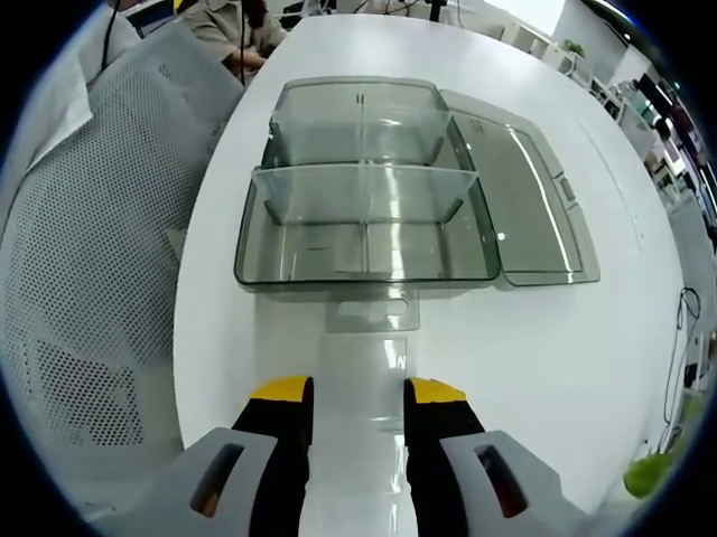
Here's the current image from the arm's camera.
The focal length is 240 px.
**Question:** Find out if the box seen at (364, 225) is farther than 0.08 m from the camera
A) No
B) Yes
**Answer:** B) Yes

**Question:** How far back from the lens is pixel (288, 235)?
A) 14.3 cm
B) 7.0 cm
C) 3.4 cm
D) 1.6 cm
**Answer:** A) 14.3 cm

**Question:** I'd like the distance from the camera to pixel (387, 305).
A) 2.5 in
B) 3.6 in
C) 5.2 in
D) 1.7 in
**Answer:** B) 3.6 in

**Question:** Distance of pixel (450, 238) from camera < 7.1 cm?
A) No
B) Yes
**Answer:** A) No

